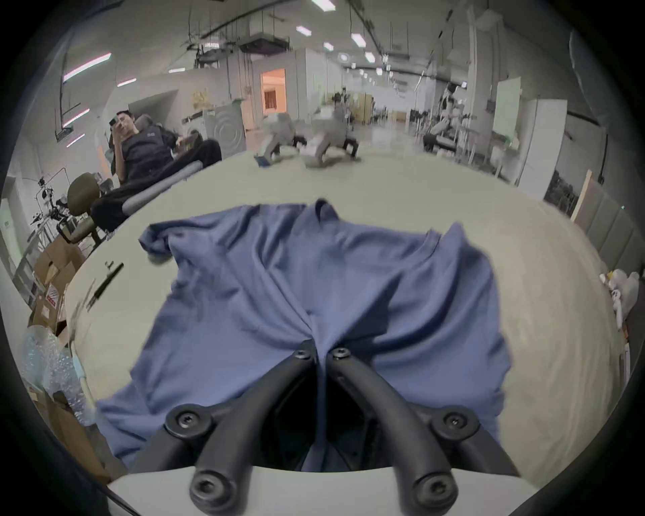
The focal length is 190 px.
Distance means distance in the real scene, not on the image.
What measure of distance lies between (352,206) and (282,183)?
0.185 metres

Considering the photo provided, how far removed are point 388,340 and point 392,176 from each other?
0.424 metres

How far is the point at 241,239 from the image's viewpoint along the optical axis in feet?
0.772

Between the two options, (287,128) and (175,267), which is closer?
(175,267)

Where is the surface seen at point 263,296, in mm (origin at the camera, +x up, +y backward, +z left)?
(-37, -177, 58)

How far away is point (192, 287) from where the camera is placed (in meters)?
0.187

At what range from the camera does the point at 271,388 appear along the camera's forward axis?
0.202 ft

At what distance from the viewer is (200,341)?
0.150m

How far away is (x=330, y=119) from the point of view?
0.450m

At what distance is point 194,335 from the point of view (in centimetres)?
15.4

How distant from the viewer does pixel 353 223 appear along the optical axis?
0.845 ft

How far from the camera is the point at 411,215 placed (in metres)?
0.302

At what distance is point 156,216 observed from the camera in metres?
0.354

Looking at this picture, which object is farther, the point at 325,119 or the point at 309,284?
the point at 325,119

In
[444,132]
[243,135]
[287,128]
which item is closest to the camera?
[287,128]

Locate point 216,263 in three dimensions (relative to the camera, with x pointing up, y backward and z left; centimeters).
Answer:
(-0.6, -20.4, 12.6)

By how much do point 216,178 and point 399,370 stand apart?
2.043ft

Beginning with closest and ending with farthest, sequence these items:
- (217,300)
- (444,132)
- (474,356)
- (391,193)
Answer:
1. (474,356)
2. (217,300)
3. (391,193)
4. (444,132)

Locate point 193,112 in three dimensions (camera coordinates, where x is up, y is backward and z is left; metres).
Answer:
(1.633, -1.371, 1.447)

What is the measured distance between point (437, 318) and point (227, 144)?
2.491m

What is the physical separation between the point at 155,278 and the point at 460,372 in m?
0.388

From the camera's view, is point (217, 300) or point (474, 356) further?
point (217, 300)

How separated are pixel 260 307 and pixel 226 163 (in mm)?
679
